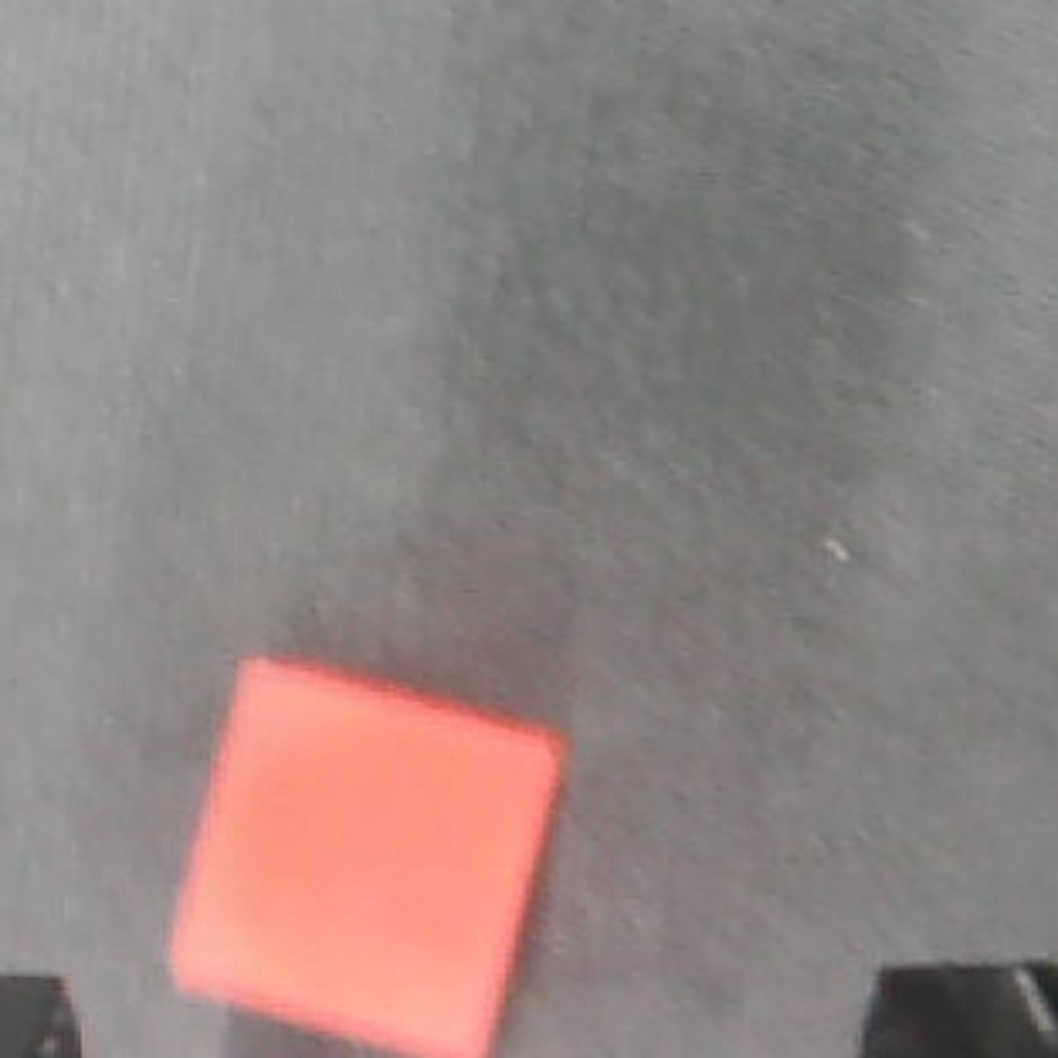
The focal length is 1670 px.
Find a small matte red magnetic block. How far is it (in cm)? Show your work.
Pixel: (371, 832)
Opposite edges: (322, 1028), (408, 693)
Size in pixels = sqrt((408 - 322)**2 + (1028 - 693)**2) = 346 px
Actual size ~ 3.7 cm
Distance from the camera = focal length * actual size / size in pixels = 1670 * 3.7 / 346 = 17.9 cm
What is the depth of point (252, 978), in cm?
18.0
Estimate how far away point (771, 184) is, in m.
0.211
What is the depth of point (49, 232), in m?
0.218
